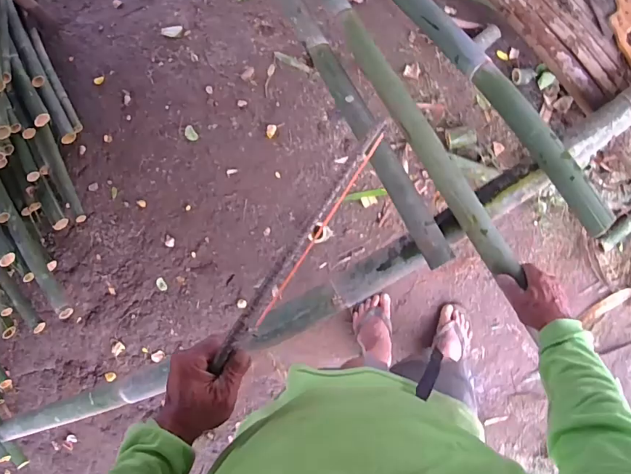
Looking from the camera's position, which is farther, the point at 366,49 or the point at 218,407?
the point at 366,49

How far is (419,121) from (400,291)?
698 mm

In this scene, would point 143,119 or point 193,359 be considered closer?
point 193,359

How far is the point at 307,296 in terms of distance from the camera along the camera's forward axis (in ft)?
2.496

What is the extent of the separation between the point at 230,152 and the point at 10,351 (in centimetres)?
112.3

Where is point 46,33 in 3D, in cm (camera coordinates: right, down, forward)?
(-116.7, -82.1, 151.9)

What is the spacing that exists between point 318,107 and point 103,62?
34.75 inches

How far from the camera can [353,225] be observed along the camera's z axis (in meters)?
1.341

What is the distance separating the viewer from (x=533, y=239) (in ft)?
4.039

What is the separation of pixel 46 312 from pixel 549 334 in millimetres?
1512

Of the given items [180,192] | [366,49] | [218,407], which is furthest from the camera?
[180,192]

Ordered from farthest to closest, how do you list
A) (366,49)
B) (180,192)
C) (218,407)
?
1. (180,192)
2. (366,49)
3. (218,407)

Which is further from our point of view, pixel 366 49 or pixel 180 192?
pixel 180 192

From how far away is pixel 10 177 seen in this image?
1294mm

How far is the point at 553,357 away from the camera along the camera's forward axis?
499 millimetres

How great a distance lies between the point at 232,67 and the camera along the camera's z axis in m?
1.412

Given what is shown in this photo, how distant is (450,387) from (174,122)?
1.213m

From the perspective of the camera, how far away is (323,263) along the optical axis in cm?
131.5

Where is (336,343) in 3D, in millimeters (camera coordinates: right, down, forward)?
(60, 318, 1310)

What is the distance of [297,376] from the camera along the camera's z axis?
0.555 m

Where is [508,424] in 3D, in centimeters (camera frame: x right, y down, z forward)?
(59.7, 61.5, 123.9)

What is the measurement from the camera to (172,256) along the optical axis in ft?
4.485

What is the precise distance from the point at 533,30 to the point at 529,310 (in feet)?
1.737
